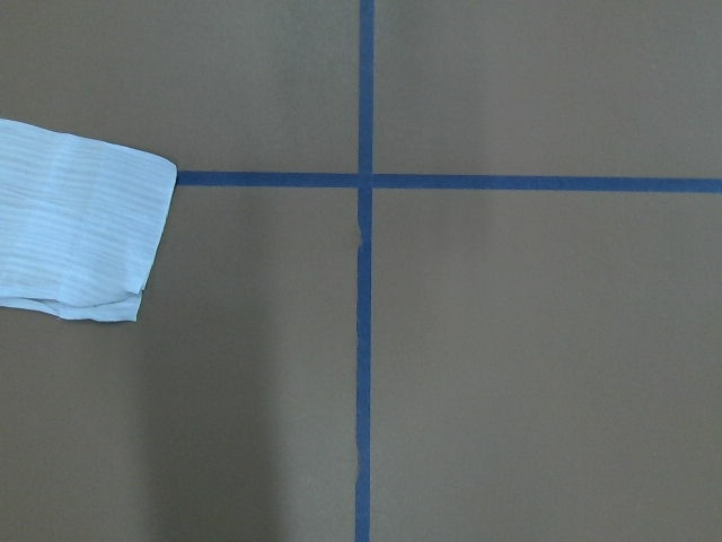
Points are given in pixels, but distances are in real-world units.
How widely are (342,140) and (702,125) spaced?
0.26m

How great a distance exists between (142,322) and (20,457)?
120mm

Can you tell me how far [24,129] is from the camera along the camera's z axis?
0.35 m

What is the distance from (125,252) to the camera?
34.7 cm

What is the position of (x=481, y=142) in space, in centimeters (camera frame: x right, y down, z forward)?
(8.3, -8.8, 36.3)

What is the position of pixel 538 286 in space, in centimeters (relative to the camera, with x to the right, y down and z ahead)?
(12.3, 1.2, 36.3)

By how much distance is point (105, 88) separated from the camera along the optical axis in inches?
13.87

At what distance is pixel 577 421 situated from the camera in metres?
0.36

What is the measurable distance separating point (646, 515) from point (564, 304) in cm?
15.9

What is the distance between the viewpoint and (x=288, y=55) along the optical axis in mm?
358

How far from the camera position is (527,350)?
36.2 cm

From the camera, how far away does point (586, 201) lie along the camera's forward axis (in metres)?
0.37

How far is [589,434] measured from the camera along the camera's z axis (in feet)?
1.19

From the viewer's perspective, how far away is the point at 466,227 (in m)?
0.36

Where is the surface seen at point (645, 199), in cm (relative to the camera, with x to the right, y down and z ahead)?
(20.0, -4.9, 36.8)

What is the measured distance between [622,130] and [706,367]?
178 mm

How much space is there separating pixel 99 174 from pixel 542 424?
346 millimetres

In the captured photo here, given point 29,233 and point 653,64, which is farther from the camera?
point 653,64

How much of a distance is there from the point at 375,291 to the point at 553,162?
15.4cm
